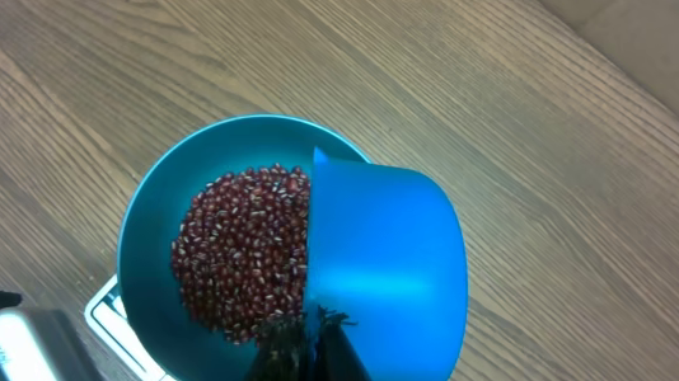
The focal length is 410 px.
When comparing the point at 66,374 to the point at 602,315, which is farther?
the point at 602,315

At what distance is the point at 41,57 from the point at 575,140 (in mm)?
480

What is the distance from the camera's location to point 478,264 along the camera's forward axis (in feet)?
1.165

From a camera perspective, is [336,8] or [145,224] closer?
[145,224]

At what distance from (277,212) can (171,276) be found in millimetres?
85

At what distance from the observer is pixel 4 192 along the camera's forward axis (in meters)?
0.320

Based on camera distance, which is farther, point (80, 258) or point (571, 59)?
point (571, 59)

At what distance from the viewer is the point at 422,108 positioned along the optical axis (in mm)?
373

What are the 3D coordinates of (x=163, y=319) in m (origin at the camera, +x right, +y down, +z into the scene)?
(-0.110, 0.081, 0.252)

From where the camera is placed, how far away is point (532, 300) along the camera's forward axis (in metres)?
0.356

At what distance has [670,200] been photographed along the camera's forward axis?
0.385 m

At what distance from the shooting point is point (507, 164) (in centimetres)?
37.3

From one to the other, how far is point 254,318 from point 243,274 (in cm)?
3.1

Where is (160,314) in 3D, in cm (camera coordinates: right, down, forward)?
(-11.2, 7.8, 25.2)

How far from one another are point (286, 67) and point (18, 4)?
244mm

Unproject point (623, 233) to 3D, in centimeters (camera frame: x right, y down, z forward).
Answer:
(25.0, 3.8, 37.5)

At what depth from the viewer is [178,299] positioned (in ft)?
0.901

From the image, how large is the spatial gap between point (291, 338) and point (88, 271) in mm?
308

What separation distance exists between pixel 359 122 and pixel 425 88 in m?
0.070

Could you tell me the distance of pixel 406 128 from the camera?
368mm

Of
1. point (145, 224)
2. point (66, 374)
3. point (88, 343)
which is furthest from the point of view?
point (88, 343)

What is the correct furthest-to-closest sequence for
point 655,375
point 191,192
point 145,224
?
1. point 655,375
2. point 191,192
3. point 145,224

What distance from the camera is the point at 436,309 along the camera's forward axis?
102 mm
